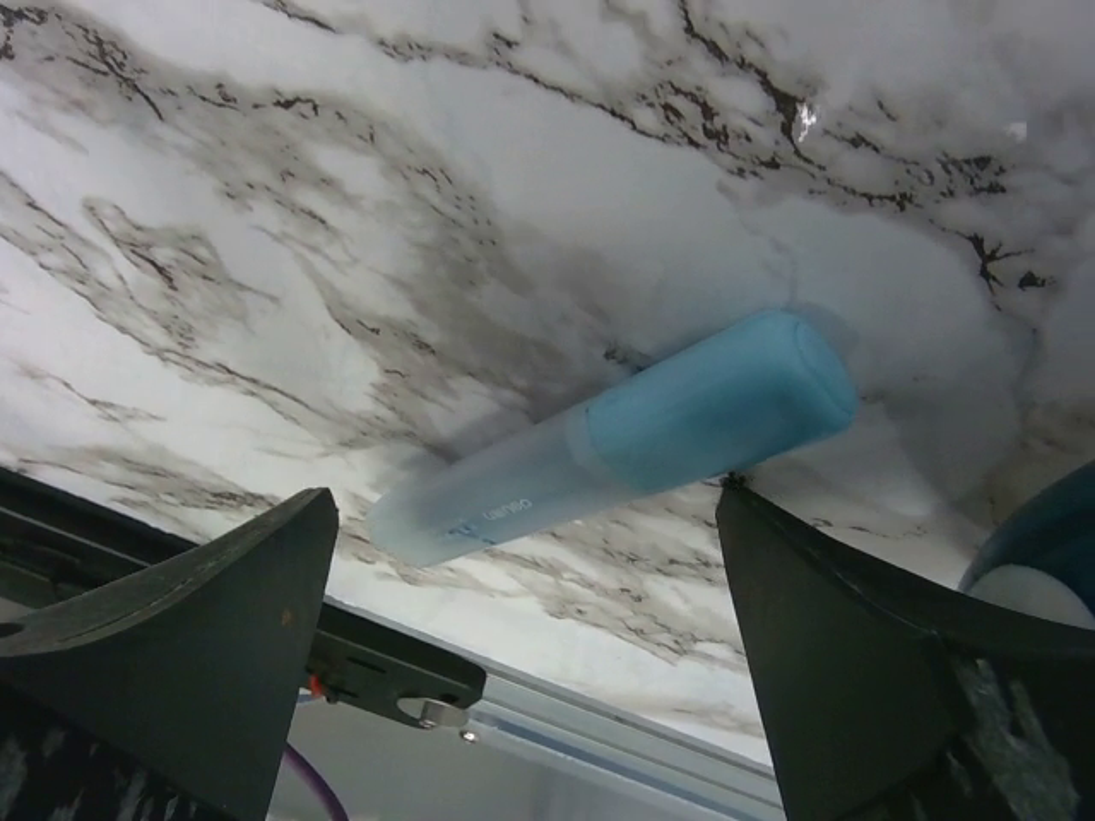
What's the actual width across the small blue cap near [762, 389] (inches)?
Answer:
Approximately 0.9 in.
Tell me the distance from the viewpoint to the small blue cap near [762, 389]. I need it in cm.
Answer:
Approximately 10.0 cm.
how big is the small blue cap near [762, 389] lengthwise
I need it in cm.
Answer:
Approximately 4.3 cm.
